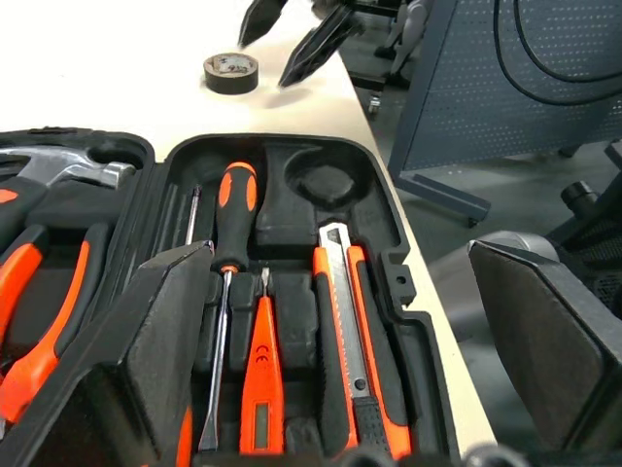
(1) At what distance from the camera does the spot at pixel [407, 246] appear?
Solution: about 21.1 cm
(2) Work out how far the spot at pixel [494, 309] is from the camera's viewpoint.
Solution: about 9.1 cm
(3) From where this photo was taken, how far away is the spot at pixel [577, 204]?
Solution: about 56.9 cm
